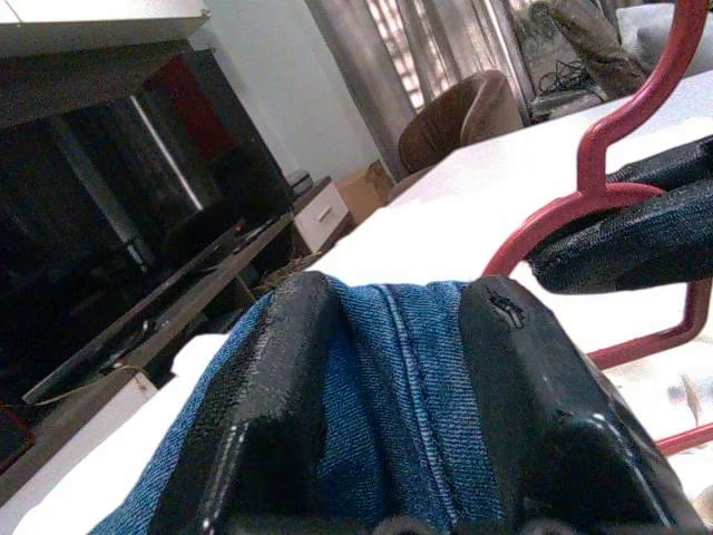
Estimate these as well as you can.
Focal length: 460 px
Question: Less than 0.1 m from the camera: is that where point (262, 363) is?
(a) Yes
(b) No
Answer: (a) Yes

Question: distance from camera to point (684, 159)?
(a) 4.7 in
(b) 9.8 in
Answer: (a) 4.7 in

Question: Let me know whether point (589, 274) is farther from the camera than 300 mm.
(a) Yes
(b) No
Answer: (b) No

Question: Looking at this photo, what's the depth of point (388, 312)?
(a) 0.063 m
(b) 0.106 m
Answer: (b) 0.106 m

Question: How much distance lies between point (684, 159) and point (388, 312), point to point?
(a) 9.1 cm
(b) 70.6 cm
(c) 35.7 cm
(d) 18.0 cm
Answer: (a) 9.1 cm

